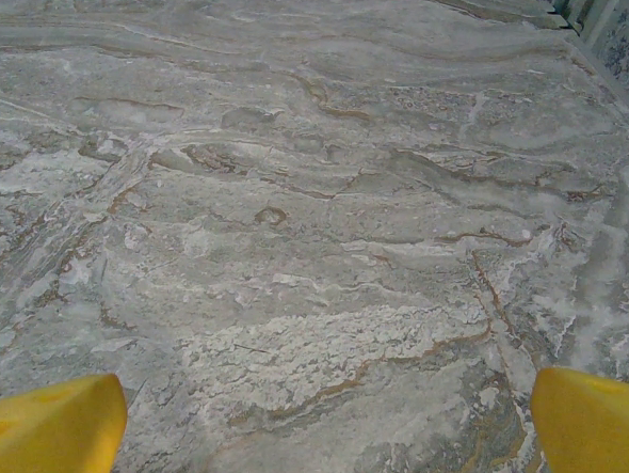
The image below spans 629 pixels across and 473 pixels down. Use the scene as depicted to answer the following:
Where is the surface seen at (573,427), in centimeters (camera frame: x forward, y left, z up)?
(7.9, -5.0, -3.7)

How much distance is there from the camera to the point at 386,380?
0.15 metres

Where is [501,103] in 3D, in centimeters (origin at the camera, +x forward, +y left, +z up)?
(26.8, -12.3, 8.7)

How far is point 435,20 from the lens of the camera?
0.34 meters

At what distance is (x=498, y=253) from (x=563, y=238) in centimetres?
3.7

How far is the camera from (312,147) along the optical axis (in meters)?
0.23

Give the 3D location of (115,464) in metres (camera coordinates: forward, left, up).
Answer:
(0.136, 0.065, -0.074)

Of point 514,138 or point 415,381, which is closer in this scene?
point 415,381

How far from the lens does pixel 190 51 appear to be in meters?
0.29

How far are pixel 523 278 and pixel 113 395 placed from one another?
168 mm

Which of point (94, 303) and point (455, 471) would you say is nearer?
point (455, 471)

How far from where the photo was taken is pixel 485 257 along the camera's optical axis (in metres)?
0.19

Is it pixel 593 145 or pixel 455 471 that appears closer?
pixel 455 471

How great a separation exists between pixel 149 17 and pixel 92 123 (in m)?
0.13

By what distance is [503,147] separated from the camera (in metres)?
0.24

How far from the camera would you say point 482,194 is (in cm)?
21.7

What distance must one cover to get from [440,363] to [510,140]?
15.2cm

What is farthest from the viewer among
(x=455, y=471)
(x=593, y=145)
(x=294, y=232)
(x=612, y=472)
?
(x=593, y=145)

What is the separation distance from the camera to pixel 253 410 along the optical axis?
0.15m

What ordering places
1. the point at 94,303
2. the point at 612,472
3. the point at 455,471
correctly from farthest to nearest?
the point at 94,303 → the point at 455,471 → the point at 612,472

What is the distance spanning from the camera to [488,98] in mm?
271

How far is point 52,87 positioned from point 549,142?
0.31 m

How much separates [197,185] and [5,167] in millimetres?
101
